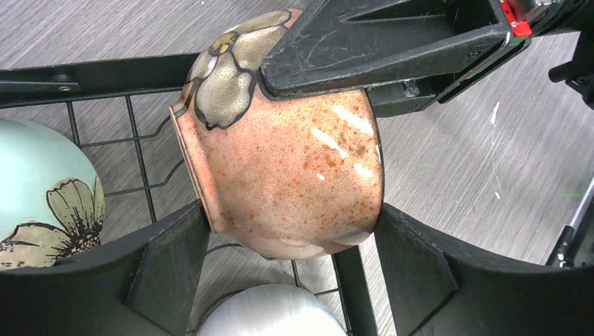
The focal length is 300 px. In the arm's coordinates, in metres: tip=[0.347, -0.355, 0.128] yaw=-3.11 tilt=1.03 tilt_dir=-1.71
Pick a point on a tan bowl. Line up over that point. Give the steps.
Tan bowl: at (293, 168)
Where the gripper would land: (290, 205)
Offset right in the image ≈ -0.011 m
Offset up in the image ≈ 0.012 m
Image right, in the arm's axes = (cos(yaw), sin(yaw)) = (cos(-3.11), sin(-3.11)) = (-1.000, -0.032)
Image up, in the arm's axes = (-sin(yaw), cos(yaw)) = (0.032, -1.000)
Move = offset right × image right + offset up × image up = -0.011 × (-1.000, -0.032) + 0.012 × (0.032, -1.000) = (0.011, -0.012) m
Goal = tip + move = (0.347, -0.355) + (0.011, -0.012) = (0.358, -0.367) m
Length of the move = √(0.011² + (-0.012)²) = 0.016 m
Lined up before the move (within 0.02 m)? 0.016 < 0.02, so yes
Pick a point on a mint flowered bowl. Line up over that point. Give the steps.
Mint flowered bowl: at (42, 189)
Where the gripper would land: (290, 205)
Offset right in the image ≈ -0.125 m
Offset up in the image ≈ 0.009 m
Image right, in the arm's axes = (cos(yaw), sin(yaw)) = (cos(-3.11), sin(-3.11)) = (-1.000, -0.032)
Image up, in the arm's axes = (-sin(yaw), cos(yaw)) = (0.032, -1.000)
Move = offset right × image right + offset up × image up = -0.125 × (-1.000, -0.032) + 0.009 × (0.032, -1.000) = (0.125, -0.005) m
Goal = tip + move = (0.347, -0.355) + (0.125, -0.005) = (0.472, -0.360) m
Length of the move = √(0.125² + (-0.005)²) = 0.125 m
Lined up before the move (within 0.02 m)? 0.125 ≥ 0.02, so no
